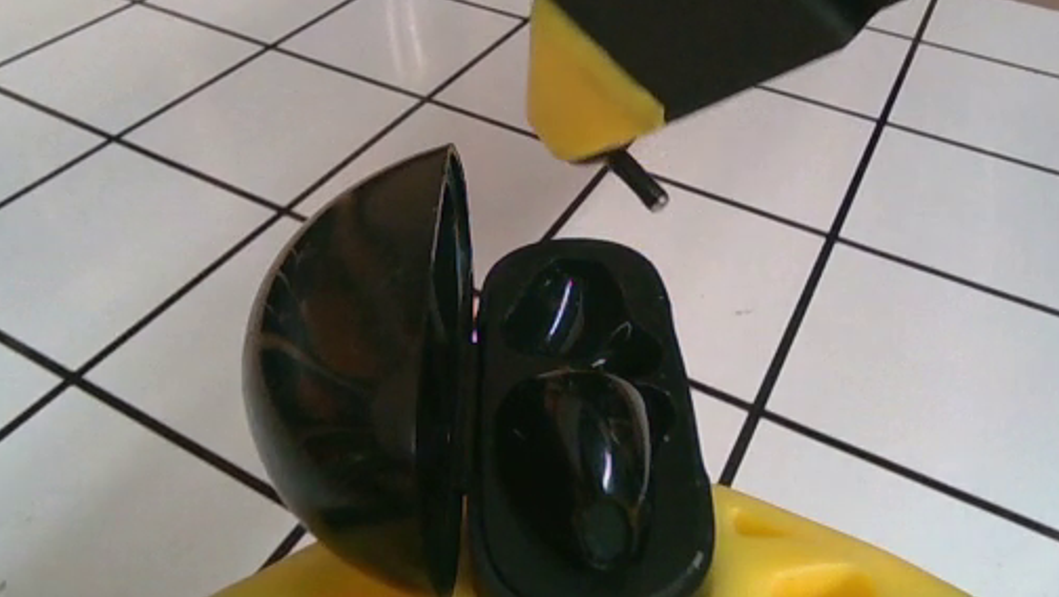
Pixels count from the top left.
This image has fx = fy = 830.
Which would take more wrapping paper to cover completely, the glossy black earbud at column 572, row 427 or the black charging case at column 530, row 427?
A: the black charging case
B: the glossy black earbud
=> A: the black charging case
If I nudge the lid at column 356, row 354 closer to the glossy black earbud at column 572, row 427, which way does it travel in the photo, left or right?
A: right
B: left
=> A: right
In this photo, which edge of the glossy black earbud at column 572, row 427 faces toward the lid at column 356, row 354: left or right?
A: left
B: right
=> A: left
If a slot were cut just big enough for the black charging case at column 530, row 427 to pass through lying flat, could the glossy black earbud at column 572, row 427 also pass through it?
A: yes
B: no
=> A: yes
